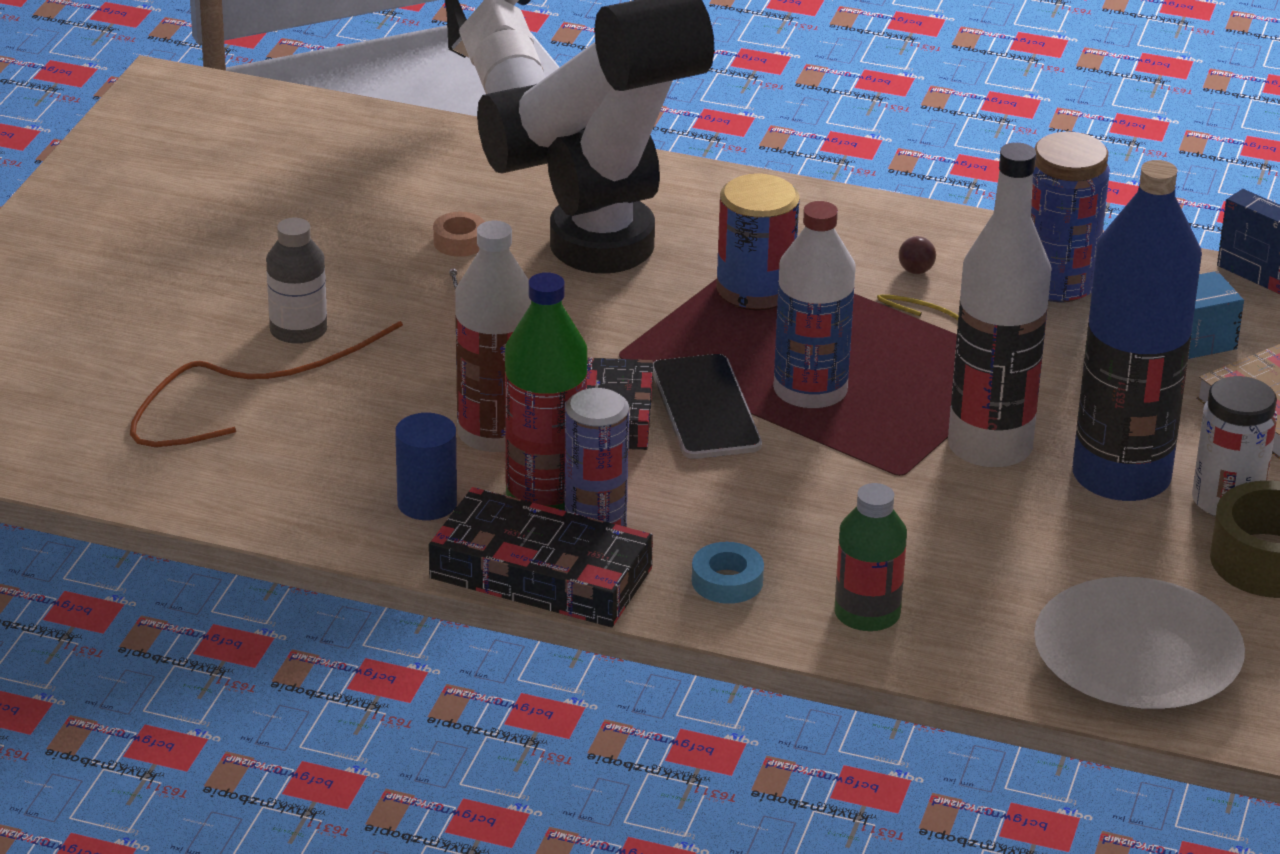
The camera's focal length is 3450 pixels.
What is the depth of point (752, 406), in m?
3.114
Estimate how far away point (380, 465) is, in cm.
303.3
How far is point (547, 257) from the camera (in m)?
3.313
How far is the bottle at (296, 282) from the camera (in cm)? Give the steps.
Real size: about 11.8 cm
Edge pixels: (293, 218), (299, 342)
Size in the image = sqrt((299 - 293)^2 + (342 - 218)^2) = 124 px
Distance from the camera = focal length * real size / size in the image = 3450 * 11.8 / 124 = 328.3 cm
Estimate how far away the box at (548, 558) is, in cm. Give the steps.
Real size: about 17.5 cm
Edge pixels: (440, 529), (641, 583)
Size in the image = sqrt((641 - 440)^2 + (583 - 529)^2) = 208 px
Distance from the camera = focal length * real size / size in the image = 3450 * 17.5 / 208 = 290.3 cm
